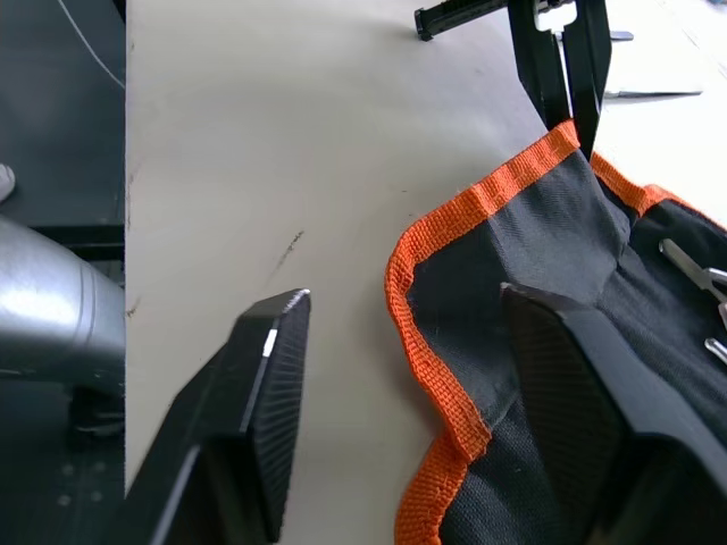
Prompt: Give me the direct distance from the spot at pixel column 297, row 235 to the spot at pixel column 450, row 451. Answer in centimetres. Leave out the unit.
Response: 7.9

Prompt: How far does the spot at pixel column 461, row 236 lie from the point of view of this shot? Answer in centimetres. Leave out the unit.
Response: 14.5

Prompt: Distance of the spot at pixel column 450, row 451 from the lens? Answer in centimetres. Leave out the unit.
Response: 11.6

